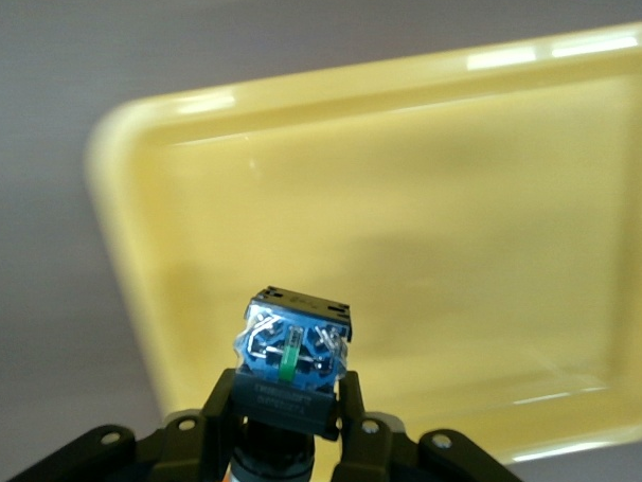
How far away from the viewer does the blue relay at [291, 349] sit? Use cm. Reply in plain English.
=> The distance between the lens and the blue relay at [291, 349] is 13.2 cm.
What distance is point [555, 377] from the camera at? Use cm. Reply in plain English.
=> The estimated depth of point [555, 377] from the camera is 29.4 cm.
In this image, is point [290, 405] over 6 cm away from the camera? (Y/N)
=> Y
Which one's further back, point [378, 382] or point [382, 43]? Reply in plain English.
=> Measured from the camera, the farther of point [378, 382] and point [382, 43] is point [378, 382].
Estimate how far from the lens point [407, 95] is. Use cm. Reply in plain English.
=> The camera sees point [407, 95] at a depth of 22.6 cm.
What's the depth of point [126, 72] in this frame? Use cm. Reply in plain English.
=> The scene depth at point [126, 72] is 21.6 cm.
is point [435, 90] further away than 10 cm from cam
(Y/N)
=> Y
